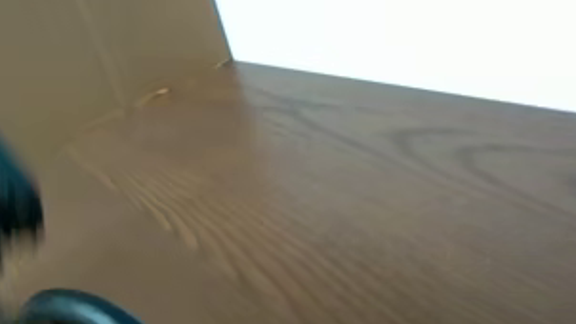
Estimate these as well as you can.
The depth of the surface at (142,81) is 104 centimetres.
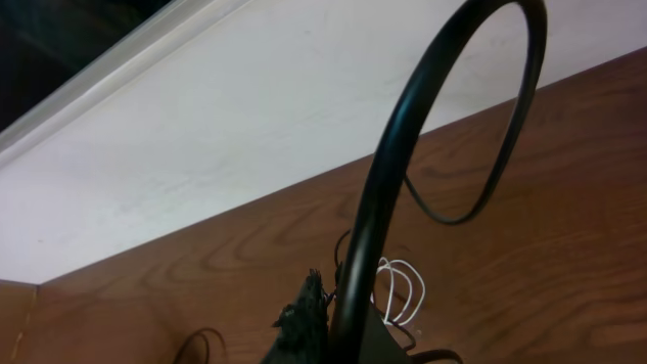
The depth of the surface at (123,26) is 154 centimetres.
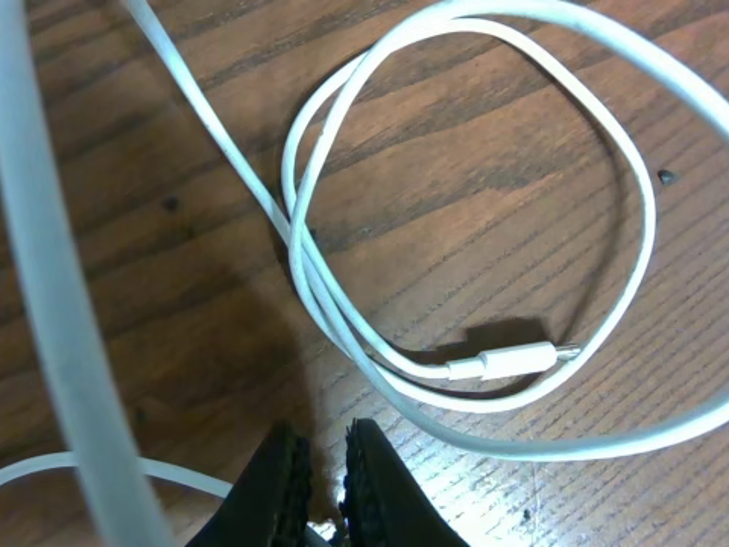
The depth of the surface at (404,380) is 12 centimetres.
